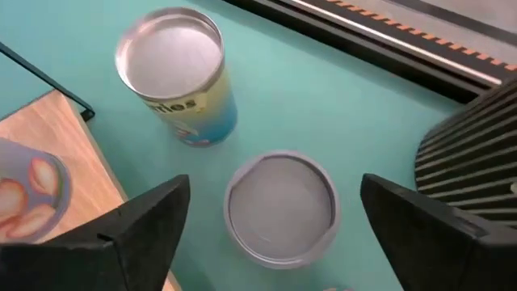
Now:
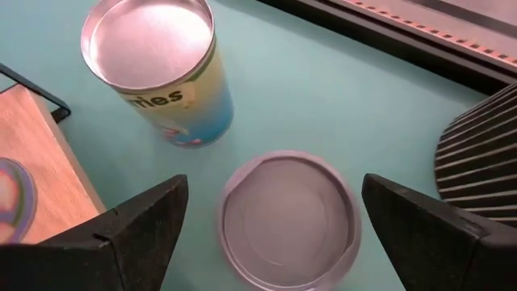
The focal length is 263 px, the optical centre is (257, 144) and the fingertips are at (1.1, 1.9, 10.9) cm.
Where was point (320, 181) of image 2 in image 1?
[309, 176]
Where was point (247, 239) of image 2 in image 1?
[249, 222]
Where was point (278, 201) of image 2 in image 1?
[274, 192]
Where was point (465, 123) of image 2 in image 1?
[441, 130]
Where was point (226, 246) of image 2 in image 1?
[232, 226]
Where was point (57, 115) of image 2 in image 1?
[84, 116]
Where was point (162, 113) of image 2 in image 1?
[178, 117]
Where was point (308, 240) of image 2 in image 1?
[298, 223]
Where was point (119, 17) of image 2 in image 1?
[146, 38]
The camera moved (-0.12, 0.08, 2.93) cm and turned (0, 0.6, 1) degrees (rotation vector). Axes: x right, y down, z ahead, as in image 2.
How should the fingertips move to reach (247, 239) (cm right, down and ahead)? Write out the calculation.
In image 1: (249, 222)
Lens distortion: small
Corrected for the turn = (249, 222) rotated by (0, -0.6, -1) degrees = (248, 222)
Parallax in y = 222 - 239 = -17 px
Pixels from centre = 222 - 144 = 78 px
Depth = (focal length · move down - pixels from centre · move ahead) / parallax = (263 · 0.08 - 78 · 2.93) / (-17) = (21.04 - 228.54) / (-17) = -207.5 / (-17) = 12.2 cm
Right of the camera = (x - centre x) · depth / focal length = (247 - 257) · 12.2 / 263 = -0.5 cm
Down from the camera = (y - centre y) · depth / focal length = (239 - 144) · 12.2 / 263 = 4.4 cm
From the fingertips = (right, down, depth) - fingertips = (-0.5, 4.4, 12.2) - (1.1, 1.9, 10.9) = (-1.6, 2.5, 1.3) cm
Would the fingertips close on that exact spot? no
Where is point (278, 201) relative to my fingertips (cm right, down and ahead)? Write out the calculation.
In image 1: (274, 192)
Lens distortion: small
Corrected for the turn = (274, 192) rotated by (0, -0.6, -1) degrees = (272, 192)
Parallax in y = 192 - 201 = -9 px, too small to triangulate
Estimated depth ≈ 12.4 cm
Right of the camera = (x - centre x) · depth / focal length = (278 - 257) · 12.4 / 263 = 1.0 cm
Down from the camera = (y - centre y) · depth / focal length = (201 - 144) · 12.4 / 263 = 2.7 cm
From the fingertips = (right, down, depth) - fingertips = (1.0, 2.7, 12.4) - (1.1, 1.9, 10.9) = (-0.1, 0.8, 1.5) cm
Would the fingertips close on that exact spot? maybe
